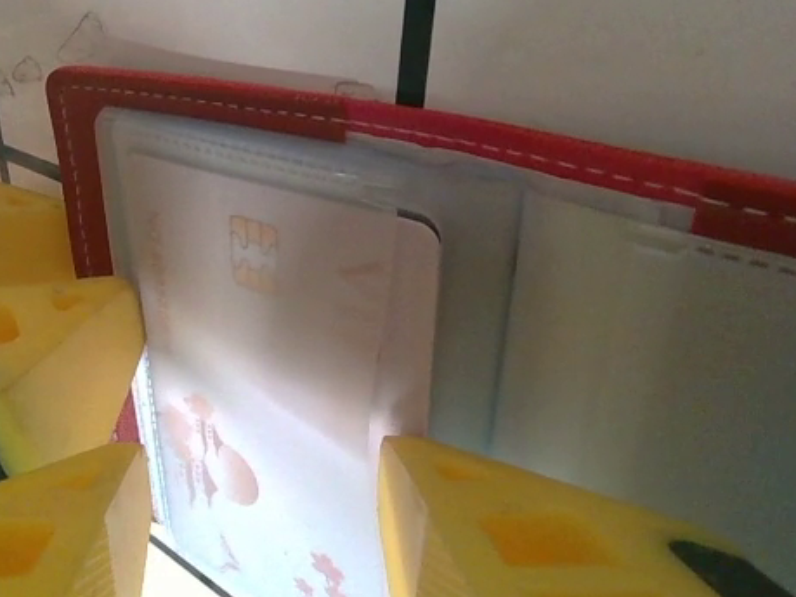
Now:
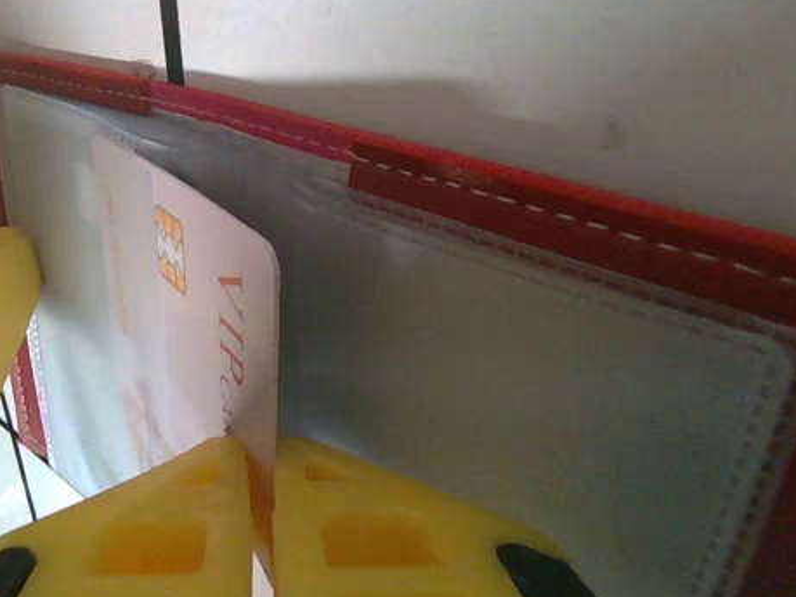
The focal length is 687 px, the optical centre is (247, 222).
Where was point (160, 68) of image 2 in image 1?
[383, 86]
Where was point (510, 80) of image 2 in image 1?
out of view
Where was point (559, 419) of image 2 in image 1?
out of view
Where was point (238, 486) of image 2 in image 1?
on the gripper
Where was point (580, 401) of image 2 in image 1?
out of view
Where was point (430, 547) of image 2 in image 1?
on the gripper
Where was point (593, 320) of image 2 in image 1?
out of view
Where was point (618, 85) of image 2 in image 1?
out of view
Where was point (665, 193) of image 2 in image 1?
out of view
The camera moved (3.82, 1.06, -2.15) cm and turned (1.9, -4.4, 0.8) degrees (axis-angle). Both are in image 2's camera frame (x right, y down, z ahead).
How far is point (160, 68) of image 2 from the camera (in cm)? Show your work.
Same point in image 1: (383, 86)
Lens distortion: small
With the camera's turn undone = (383, 86) rotated by (-1.9, 4.4, -0.8) degrees = (436, 105)
Shift in x = 436 - 160 = 276 px
Pixels from centre = 436 - 247 = 189 px
Depth = (focal length · move right - pixels from centre · move ahead) / shift = (687 · 3.82 - 189 · (-2.15)) / 276 = (2624.34 - (-406.35)) / 276 = 3030.69 / 276 = 11.0 cm
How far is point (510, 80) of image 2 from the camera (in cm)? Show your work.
Same point in image 1: out of view, so can't triangulate
Estimated depth ≈ 7.1 cm
